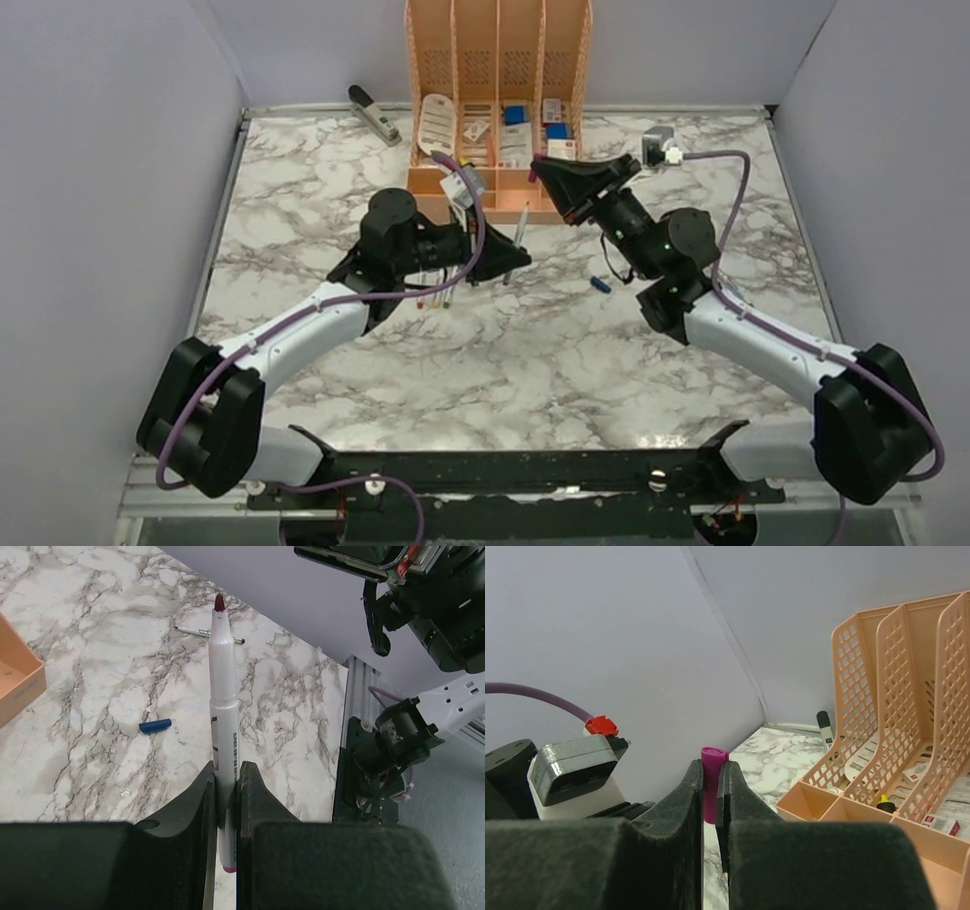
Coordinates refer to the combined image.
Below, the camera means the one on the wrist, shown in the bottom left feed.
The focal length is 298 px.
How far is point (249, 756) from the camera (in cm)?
43.8
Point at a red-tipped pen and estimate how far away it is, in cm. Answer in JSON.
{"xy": [222, 682], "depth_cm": 9.2}
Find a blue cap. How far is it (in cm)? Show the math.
Position in the image: (155, 726)
Edge pixels: (140, 729), (171, 724)
Apparent size = √((171 - 140)² + (729 - 724)²) = 31 px
Actual size ≈ 4.2 cm
Depth = focal length × actual size / apparent size = 298 × 4.2 / 31 = 40.4 cm
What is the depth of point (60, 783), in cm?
31.1
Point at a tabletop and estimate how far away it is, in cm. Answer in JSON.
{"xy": [91, 660], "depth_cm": 40.6}
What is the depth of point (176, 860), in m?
0.047
